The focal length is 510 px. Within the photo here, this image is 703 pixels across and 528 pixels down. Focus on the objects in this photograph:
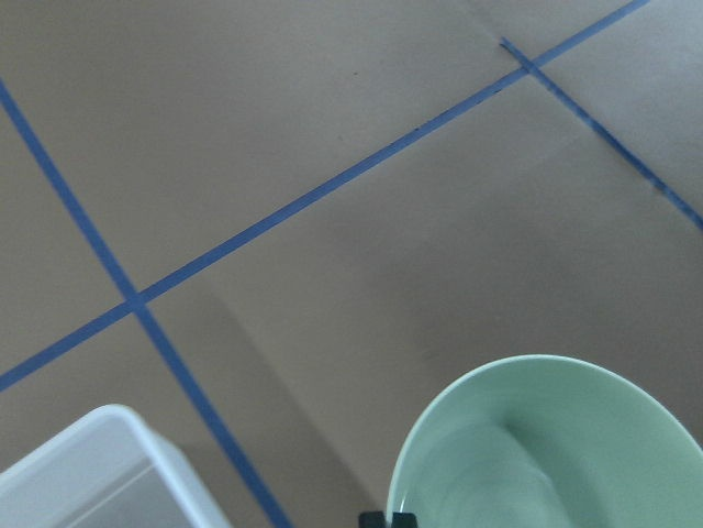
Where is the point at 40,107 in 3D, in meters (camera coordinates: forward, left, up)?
(0.416, 0.255, 0.131)

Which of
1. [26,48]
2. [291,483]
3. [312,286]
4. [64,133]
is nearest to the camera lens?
[291,483]

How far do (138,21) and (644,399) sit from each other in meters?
0.486

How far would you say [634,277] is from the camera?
39.6cm

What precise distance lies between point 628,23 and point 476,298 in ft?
1.140

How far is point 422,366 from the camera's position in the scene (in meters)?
0.356

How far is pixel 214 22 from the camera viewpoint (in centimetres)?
46.6

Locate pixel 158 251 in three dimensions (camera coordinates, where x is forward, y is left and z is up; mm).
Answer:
(375, 142, 11)

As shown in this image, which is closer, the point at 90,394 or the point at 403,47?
the point at 90,394

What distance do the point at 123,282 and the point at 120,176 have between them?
89 millimetres

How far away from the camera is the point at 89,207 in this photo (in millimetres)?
385

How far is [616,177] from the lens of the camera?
1.417 ft

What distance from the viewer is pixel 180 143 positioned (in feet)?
1.353

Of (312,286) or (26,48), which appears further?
(26,48)

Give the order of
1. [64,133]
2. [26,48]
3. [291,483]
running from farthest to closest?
[26,48] → [64,133] → [291,483]

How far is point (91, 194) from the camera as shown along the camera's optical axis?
15.31 inches

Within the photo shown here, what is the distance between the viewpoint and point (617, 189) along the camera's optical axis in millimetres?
427

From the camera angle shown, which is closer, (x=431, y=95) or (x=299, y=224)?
(x=299, y=224)

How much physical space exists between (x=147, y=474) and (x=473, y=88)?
1.308ft

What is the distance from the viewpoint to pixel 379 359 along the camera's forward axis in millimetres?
356

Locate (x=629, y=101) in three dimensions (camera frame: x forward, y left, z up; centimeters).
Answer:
(46.6, -25.4, 15.1)

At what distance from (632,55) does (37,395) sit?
57.6cm

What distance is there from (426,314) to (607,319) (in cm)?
13.7
